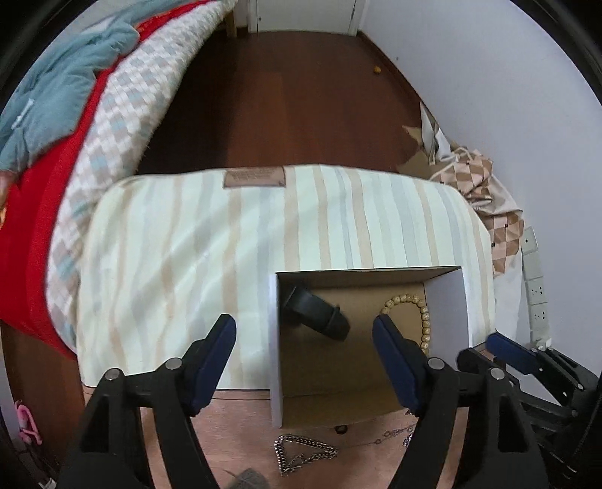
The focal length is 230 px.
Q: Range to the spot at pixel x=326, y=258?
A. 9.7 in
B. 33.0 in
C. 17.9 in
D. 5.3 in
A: A.
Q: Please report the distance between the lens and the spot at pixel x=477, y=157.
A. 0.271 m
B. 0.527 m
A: B.
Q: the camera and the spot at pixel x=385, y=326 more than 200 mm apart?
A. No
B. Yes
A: A.
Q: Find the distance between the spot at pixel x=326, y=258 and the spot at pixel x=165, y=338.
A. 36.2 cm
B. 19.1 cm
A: B.
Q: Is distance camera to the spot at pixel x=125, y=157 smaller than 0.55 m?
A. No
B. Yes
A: B.
